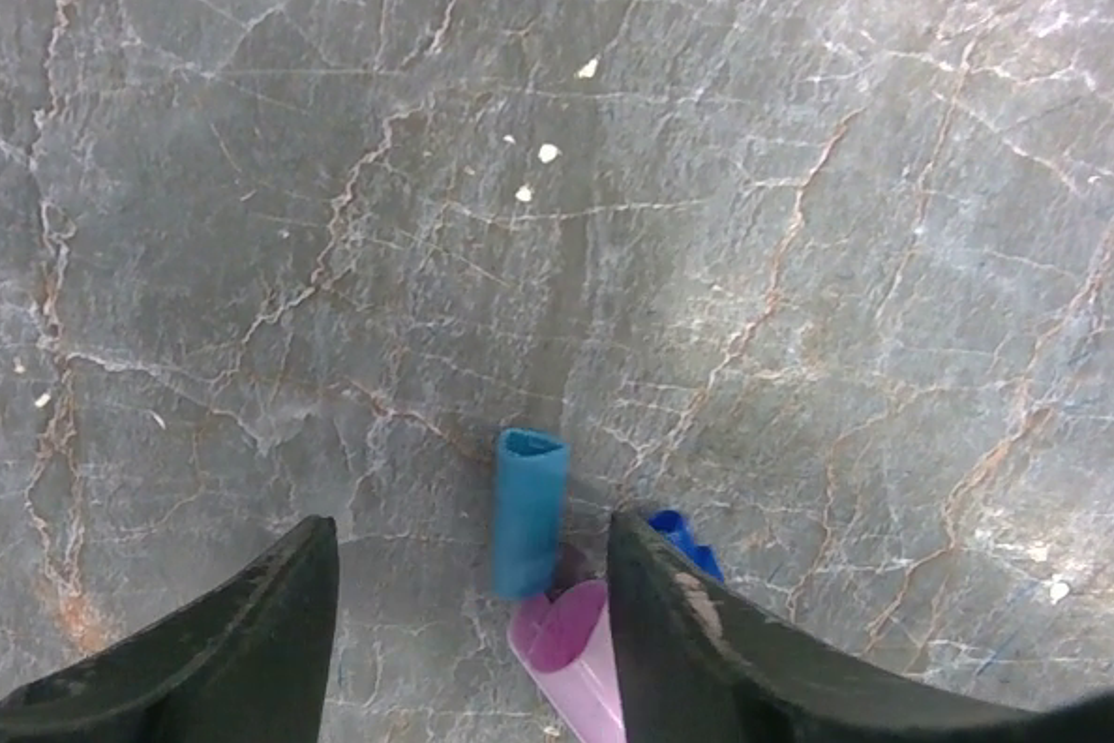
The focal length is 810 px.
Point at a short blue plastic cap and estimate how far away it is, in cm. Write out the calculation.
Position in the image: (529, 515)
Edge pixels: (494, 513), (561, 516)
Span in pixels = sqrt((561 - 494)**2 + (516 - 513)**2) = 67 px
Physical span ~ 1.3 cm
Depth = focal length * physical span / span in pixels = 810 * 1.3 / 67 = 15.7 cm
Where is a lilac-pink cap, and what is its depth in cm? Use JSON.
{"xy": [578, 668], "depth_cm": 14.5}
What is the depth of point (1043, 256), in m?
0.13
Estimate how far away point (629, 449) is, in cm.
15.0
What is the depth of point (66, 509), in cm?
16.0
